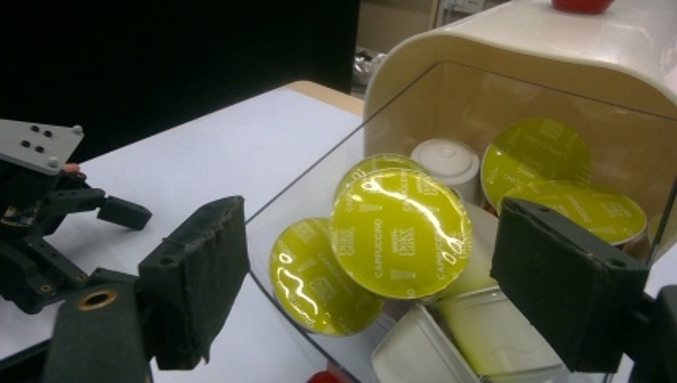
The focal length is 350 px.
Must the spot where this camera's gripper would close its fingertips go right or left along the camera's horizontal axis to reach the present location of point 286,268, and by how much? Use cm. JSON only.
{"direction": "left", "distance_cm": 3.0}

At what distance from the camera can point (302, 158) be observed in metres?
0.438

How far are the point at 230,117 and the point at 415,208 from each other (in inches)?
17.66

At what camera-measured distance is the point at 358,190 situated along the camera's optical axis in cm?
13.7

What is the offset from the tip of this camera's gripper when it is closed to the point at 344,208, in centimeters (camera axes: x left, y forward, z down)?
(0.6, 2.2, 0.0)

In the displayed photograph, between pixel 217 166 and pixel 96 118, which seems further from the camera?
pixel 96 118

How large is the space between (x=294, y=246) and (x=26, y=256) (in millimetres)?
204

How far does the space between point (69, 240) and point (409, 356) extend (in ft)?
1.128

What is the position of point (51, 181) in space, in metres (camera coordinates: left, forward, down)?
(0.184, 0.222, -0.007)

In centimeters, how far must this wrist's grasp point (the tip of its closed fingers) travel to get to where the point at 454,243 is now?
3.7

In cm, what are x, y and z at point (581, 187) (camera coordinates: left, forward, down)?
(-11.3, 16.0, -0.2)

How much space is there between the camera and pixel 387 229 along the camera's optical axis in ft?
0.418

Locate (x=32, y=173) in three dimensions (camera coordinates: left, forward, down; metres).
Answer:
(0.190, 0.214, -0.011)

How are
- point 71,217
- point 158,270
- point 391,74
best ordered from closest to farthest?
1. point 158,270
2. point 391,74
3. point 71,217

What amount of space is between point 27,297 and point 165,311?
0.727 ft

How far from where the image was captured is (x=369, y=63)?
2118 millimetres

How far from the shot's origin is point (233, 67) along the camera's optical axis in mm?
1089

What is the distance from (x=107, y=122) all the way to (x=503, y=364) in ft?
3.298

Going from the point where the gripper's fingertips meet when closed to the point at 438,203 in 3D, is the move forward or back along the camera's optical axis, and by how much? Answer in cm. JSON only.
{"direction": "forward", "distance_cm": 2.0}

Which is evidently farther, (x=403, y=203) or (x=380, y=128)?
(x=380, y=128)

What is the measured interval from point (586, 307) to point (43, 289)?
0.910 ft

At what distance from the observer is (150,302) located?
64 mm

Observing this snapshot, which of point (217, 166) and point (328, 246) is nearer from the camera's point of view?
point (328, 246)

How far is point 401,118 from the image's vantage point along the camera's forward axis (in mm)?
197

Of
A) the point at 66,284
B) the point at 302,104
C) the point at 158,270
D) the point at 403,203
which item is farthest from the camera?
the point at 302,104

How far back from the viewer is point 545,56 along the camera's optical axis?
0.110 meters

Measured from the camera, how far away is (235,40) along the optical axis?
1056 mm
